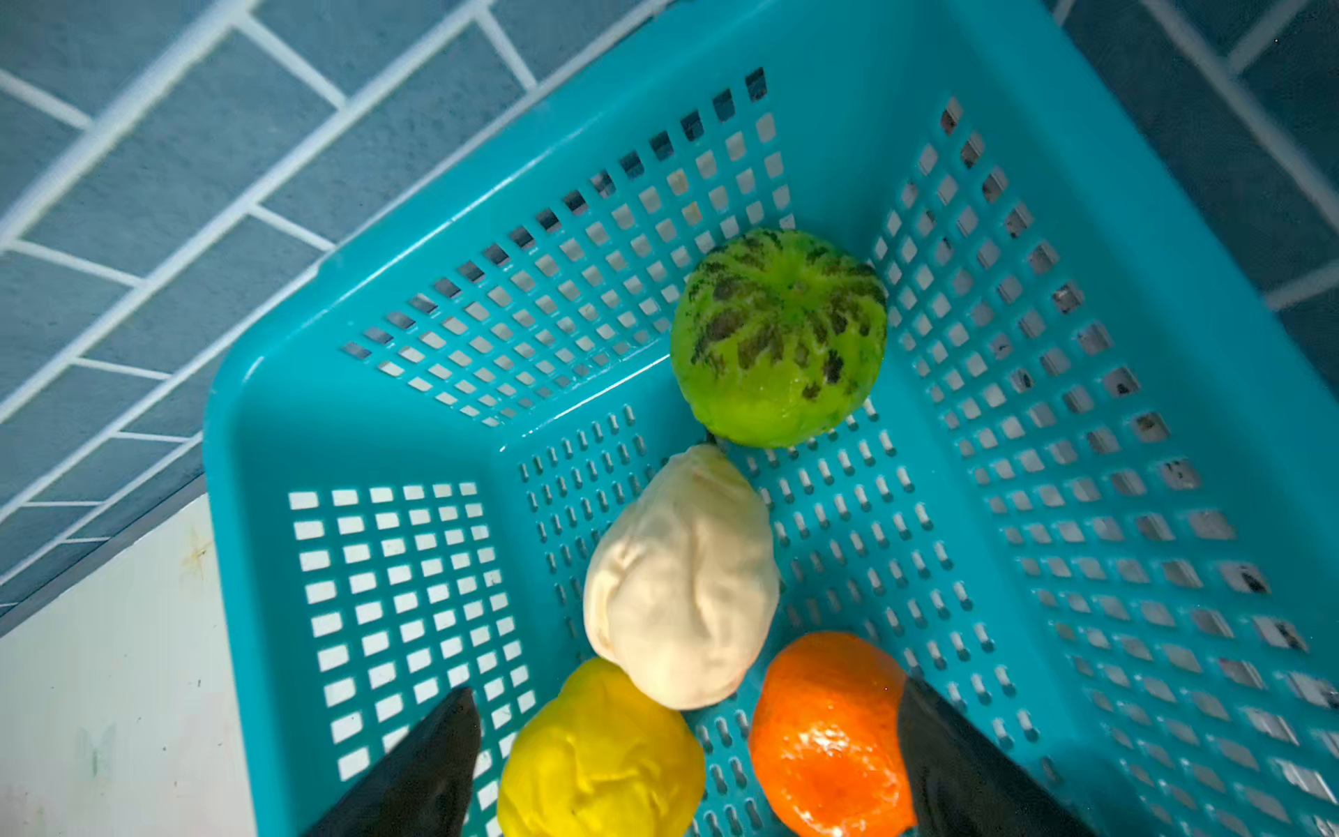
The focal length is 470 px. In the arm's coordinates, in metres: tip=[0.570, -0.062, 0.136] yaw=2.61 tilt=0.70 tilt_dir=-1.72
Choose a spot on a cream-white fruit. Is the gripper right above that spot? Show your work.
Cream-white fruit: at (681, 580)
Spot straight below the gripper: (731, 638)
Error right in the picture ≈ -0.014 m
Error up in the picture ≈ 0.016 m
Picture right, in the arm's axes = (cos(yaw), sin(yaw)) = (cos(2.61), sin(2.61)) = (-0.862, 0.507)
Picture up, in the arm's axes = (-sin(yaw), cos(yaw)) = (-0.507, -0.862)
Move = error right · picture right + error up · picture up = -0.014 · (-0.862, 0.507) + 0.016 · (-0.507, -0.862) = (0.004, -0.021) m
New position = tip + move = (0.570, -0.062) + (0.004, -0.021) = (0.574, -0.083) m
Length of the move = √(0.004² + (-0.021)²) = 0.021 m
Lined up (within 0.02 m)? 0.021 ≥ 0.02, so no
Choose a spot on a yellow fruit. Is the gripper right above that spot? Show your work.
Yellow fruit: at (602, 752)
Spot straight below the gripper: (731, 638)
Error right in the picture ≈ -0.042 m
Error up in the picture ≈ -0.034 m
Picture right, in the arm's axes = (cos(yaw), sin(yaw)) = (cos(2.61), sin(2.61)) = (-0.862, 0.507)
Picture up, in the arm's axes = (-sin(yaw), cos(yaw)) = (-0.507, -0.862)
Move = error right · picture right + error up · picture up = -0.042 · (-0.862, 0.507) + (-0.034) · (-0.507, -0.862) = (0.053, 0.008) m
New position = tip + move = (0.570, -0.062) + (0.053, 0.008) = (0.623, -0.054) m
Length of the move = √(0.053² + 0.008²) = 0.054 m
Lined up (within 0.02 m)? 0.054 ≥ 0.02, so no
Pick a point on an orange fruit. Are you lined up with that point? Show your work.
Orange fruit: at (826, 732)
Spot straight below the gripper: (731, 638)
Error right in the picture ≈ 0.027 m
Error up in the picture ≈ -0.026 m
Picture right, in the arm's axes = (cos(yaw), sin(yaw)) = (cos(2.61), sin(2.61)) = (-0.862, 0.507)
Picture up, in the arm's axes = (-sin(yaw), cos(yaw)) = (-0.507, -0.862)
Move = error right · picture right + error up · picture up = 0.027 · (-0.862, 0.507) + (-0.026) · (-0.507, -0.862) = (-0.010, 0.036) m
New position = tip + move = (0.570, -0.062) + (-0.010, 0.036) = (0.560, -0.026) m
Length of the move = √((-0.010)² + 0.036²) = 0.037 m
Lined up (within 0.02 m)? 0.037 ≥ 0.02, so no
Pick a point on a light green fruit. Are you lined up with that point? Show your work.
Light green fruit: at (778, 337)
Spot straight below the gripper: (731, 638)
Error right in the picture ≈ 0.020 m
Error up in the picture ≈ 0.084 m
Picture right, in the arm's axes = (cos(yaw), sin(yaw)) = (cos(2.61), sin(2.61)) = (-0.862, 0.507)
Picture up, in the arm's axes = (-sin(yaw), cos(yaw)) = (-0.507, -0.862)
Move = error right · picture right + error up · picture up = 0.020 · (-0.862, 0.507) + 0.084 · (-0.507, -0.862) = (-0.060, -0.062) m
New position = tip + move = (0.570, -0.062) + (-0.060, -0.062) = (0.510, -0.124) m
Length of the move = √((-0.060)² + (-0.062)²) = 0.086 m
Lined up (within 0.02 m)? 0.086 ≥ 0.02, so no
